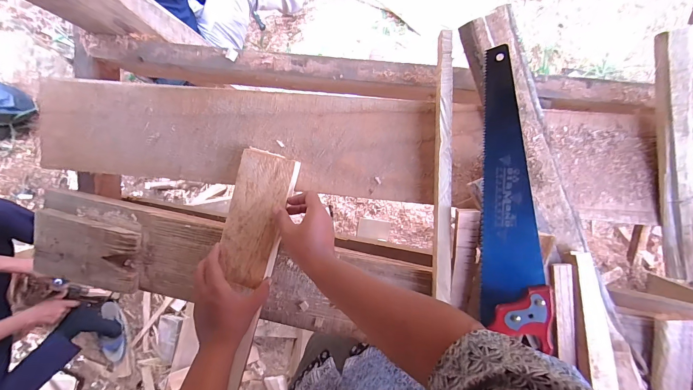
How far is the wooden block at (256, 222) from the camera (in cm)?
52.2
